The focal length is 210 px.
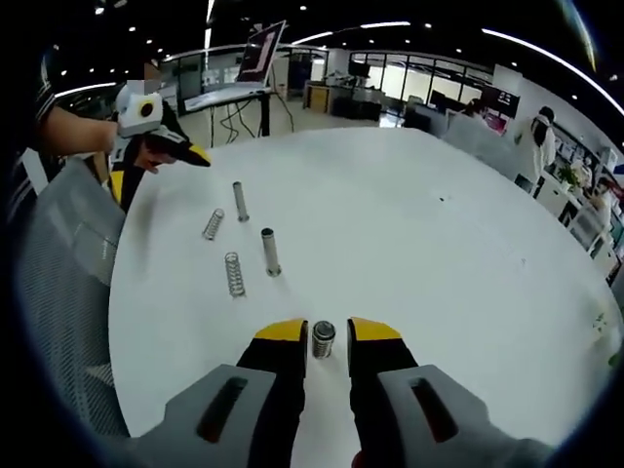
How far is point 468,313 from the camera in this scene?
181 mm

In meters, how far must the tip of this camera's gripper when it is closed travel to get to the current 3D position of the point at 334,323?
0.059

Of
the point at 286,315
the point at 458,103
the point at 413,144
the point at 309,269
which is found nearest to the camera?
the point at 286,315

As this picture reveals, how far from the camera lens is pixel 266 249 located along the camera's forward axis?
0.189 meters

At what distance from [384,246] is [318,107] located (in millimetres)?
5063

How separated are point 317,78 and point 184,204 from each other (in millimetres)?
5718

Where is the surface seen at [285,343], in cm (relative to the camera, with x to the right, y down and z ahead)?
(-1.6, 4.9, 8.0)

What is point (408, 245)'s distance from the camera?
10.40 inches

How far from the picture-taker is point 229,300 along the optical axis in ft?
0.612

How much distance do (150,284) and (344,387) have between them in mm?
242

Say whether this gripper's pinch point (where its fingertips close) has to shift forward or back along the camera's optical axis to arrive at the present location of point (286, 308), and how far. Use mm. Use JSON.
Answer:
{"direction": "forward", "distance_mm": 61}

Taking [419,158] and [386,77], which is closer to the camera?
[419,158]

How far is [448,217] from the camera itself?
323 mm

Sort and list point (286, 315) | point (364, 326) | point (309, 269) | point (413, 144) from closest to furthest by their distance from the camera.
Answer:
point (364, 326) → point (286, 315) → point (309, 269) → point (413, 144)

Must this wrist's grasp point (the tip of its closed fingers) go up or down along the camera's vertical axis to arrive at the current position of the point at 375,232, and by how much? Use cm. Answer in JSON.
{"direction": "up", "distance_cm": 6.0}

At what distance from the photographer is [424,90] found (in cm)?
381.7

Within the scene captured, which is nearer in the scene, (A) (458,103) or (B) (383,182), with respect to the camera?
(B) (383,182)

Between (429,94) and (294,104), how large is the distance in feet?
11.298

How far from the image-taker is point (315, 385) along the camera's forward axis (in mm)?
132

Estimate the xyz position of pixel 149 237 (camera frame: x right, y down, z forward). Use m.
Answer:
(-0.266, 0.010, 0.240)

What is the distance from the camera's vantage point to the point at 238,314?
17.7cm

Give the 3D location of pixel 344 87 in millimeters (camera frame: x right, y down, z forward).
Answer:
(578, -3452, 4057)

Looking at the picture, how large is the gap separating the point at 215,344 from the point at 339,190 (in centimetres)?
30.0

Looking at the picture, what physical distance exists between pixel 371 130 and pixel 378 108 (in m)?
4.480

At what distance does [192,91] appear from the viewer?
3324mm

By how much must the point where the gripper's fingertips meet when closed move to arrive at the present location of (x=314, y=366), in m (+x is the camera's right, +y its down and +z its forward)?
(-0.009, 0.051, 0.020)
